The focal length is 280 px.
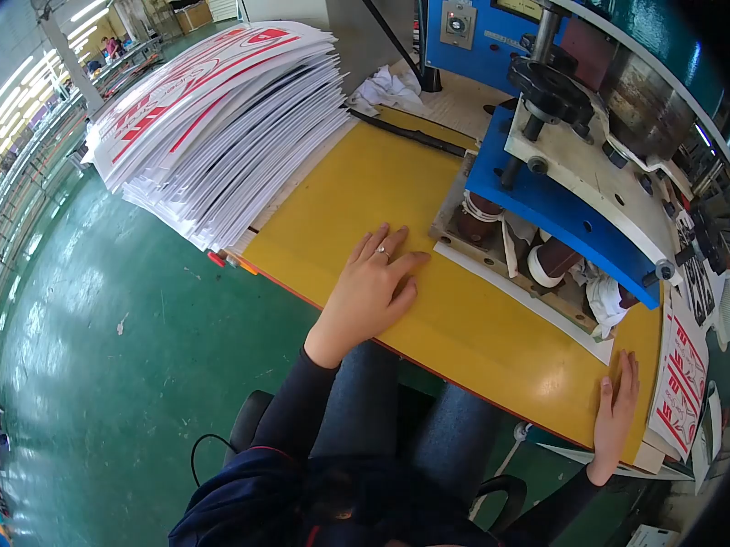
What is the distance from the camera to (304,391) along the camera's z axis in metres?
0.321

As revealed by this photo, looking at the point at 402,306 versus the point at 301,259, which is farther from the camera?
the point at 301,259

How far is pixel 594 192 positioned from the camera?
0.155m

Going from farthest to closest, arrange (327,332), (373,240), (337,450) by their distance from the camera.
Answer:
(337,450), (373,240), (327,332)

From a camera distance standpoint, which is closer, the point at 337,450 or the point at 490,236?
the point at 490,236

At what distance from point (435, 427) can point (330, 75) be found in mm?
634

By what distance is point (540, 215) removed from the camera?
8.41 inches

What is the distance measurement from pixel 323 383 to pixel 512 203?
293 millimetres

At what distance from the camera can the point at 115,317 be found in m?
1.123

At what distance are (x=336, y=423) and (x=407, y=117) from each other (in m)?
0.579

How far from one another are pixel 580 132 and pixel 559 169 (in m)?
0.076

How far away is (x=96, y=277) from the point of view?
1.232m

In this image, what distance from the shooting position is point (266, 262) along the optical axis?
0.350 metres

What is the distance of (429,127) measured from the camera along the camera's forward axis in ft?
1.441

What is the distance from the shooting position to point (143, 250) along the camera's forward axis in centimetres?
130.5

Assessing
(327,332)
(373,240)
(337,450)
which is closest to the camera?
(327,332)

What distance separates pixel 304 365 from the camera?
0.316 metres

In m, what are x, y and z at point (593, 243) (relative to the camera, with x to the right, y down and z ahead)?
(0.223, -0.030, 0.202)

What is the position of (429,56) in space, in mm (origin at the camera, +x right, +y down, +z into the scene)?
(128, -396, 387)

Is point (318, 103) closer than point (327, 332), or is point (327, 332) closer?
point (327, 332)

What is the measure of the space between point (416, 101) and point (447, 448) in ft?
2.208

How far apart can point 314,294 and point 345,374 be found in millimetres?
234

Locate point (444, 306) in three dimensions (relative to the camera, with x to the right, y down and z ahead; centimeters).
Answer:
(9.5, 3.9, 32.4)
